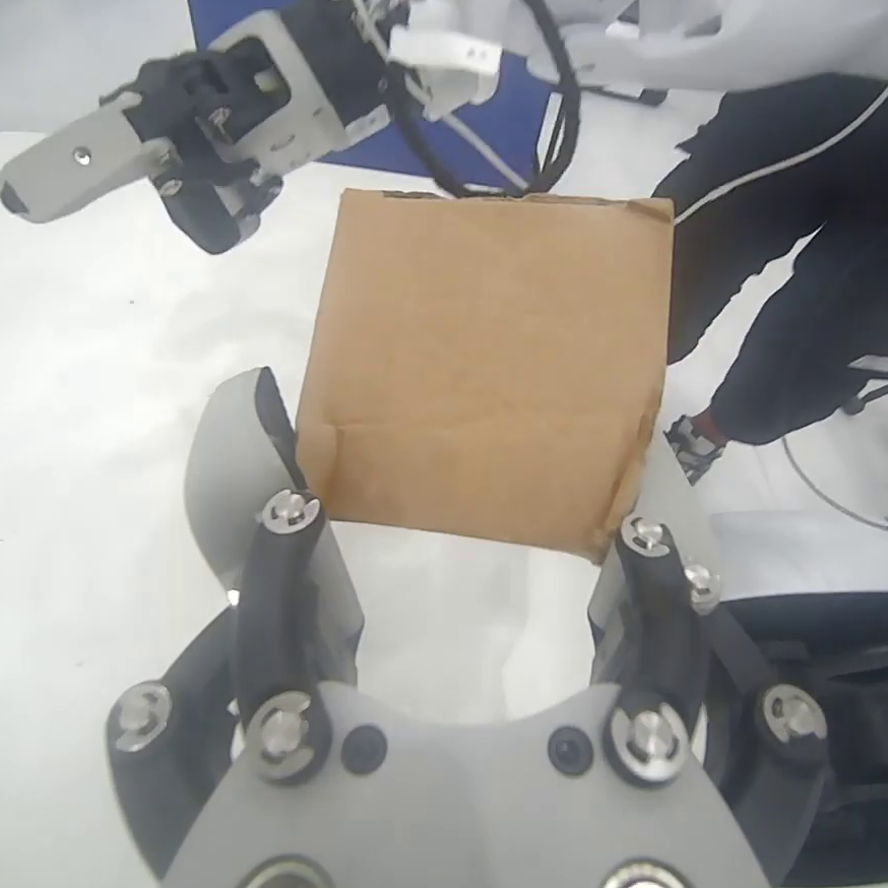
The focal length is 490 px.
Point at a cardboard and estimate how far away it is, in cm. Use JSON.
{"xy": [485, 381], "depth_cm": 10.8}
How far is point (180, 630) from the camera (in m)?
0.209
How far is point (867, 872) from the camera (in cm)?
42.8
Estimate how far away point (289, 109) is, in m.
0.181
